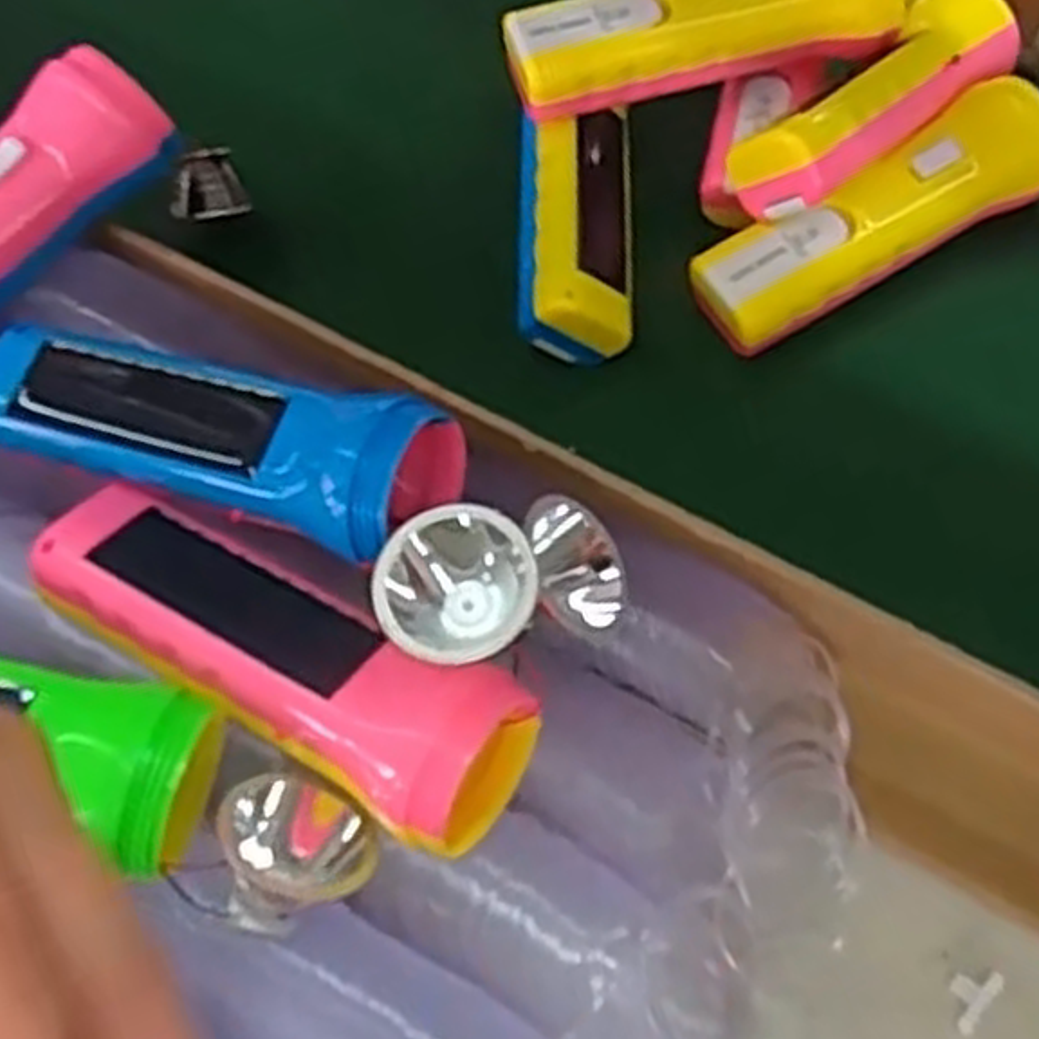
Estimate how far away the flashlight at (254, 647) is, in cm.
37.3
